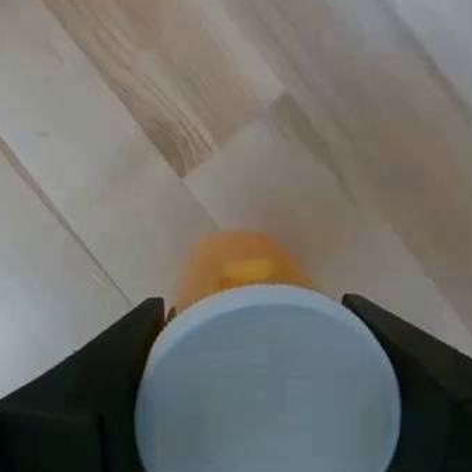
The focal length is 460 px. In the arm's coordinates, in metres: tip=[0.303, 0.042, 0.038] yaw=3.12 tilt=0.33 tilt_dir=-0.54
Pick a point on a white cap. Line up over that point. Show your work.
White cap: at (269, 392)
Going straight down, the gripper lands at: (248, 317)
Gap right in the picture ≈ 0.011 m
Gap up in the picture ≈ 0.003 m
Picture right, in the arm's axes = (cos(yaw), sin(yaw)) = (cos(3.12), sin(3.12)) = (-1.000, 0.022)
Picture up, in the arm's axes = (-sin(yaw), cos(yaw)) = (-0.022, -1.000)
Move = gap right × picture right + gap up × picture up = 0.011 × (-1.000, 0.022) + 0.003 × (-0.022, -1.000) = (-0.011, -0.003) m
Goal = tip + move = (0.303, 0.042) + (-0.011, -0.003) = (0.292, 0.039) m
Distance to move = √((-0.011)² + (-0.003)²) = 0.011 m
Lined up before moving (within 0.02 m)? 0.011 < 0.02, so yes
